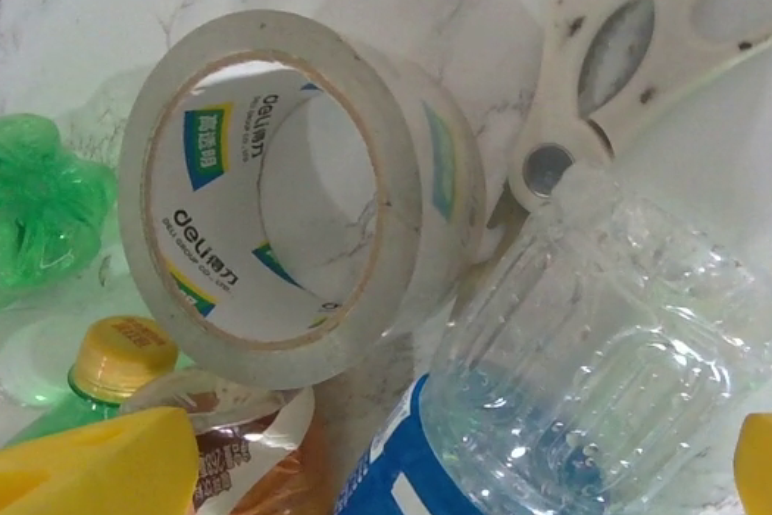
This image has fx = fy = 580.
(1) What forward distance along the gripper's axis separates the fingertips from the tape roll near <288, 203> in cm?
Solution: ~12.1 centimetres
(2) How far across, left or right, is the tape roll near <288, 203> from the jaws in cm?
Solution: left by 6.5 centimetres
